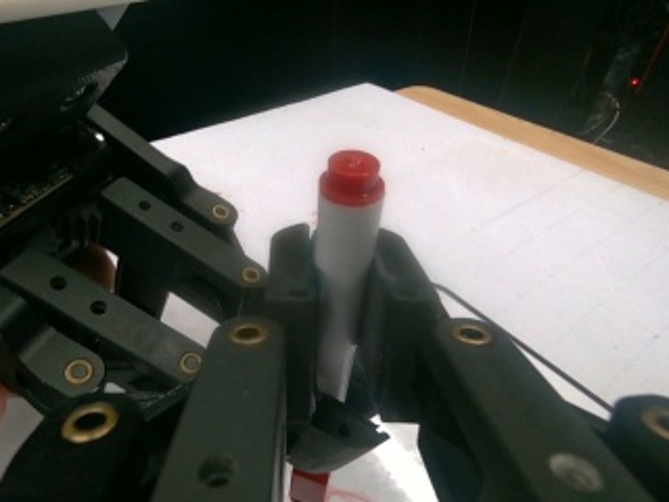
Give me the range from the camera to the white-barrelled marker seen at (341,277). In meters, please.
0.087
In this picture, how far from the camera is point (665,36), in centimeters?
161.4
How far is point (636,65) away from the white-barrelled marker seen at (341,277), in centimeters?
200.1
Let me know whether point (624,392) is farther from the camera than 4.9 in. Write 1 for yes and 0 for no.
1
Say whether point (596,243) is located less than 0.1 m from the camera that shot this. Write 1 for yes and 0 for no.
0
